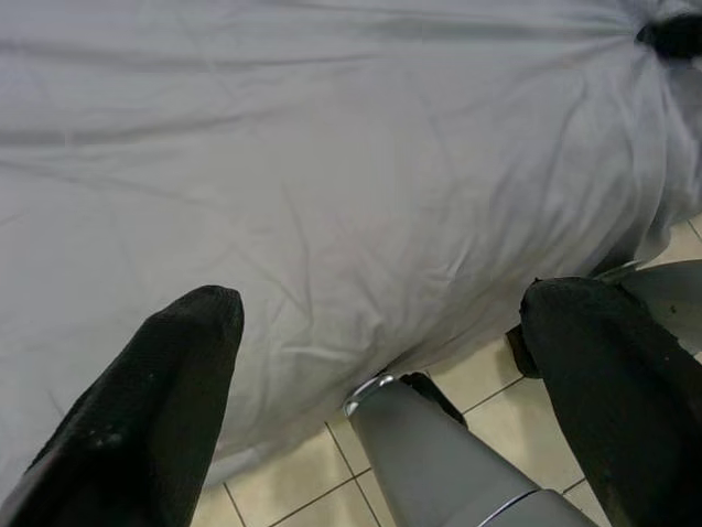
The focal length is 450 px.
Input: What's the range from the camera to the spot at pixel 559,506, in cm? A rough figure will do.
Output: 20 centimeters.
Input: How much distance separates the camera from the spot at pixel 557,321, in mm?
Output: Somewhere near 87 millimeters.
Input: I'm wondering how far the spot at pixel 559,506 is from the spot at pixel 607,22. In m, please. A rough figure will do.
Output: They're about 0.32 meters apart.
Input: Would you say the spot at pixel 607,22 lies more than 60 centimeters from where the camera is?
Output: no
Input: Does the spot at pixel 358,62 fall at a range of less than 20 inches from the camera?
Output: yes
